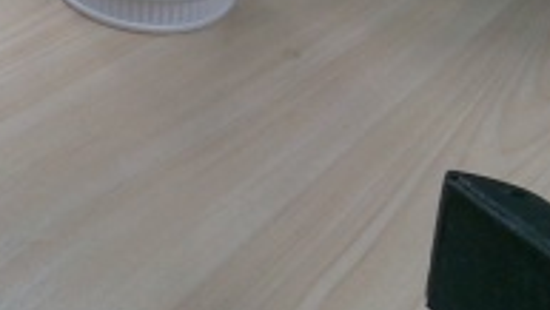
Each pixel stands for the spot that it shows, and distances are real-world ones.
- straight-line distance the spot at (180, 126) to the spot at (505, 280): 13.4 cm.
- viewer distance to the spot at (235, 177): 19.5 cm.
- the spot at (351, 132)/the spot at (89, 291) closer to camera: The spot at (89, 291).
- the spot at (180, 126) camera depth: 20.4 cm.
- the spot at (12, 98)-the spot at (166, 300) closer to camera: The spot at (166, 300).
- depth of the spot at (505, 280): 8.7 cm.
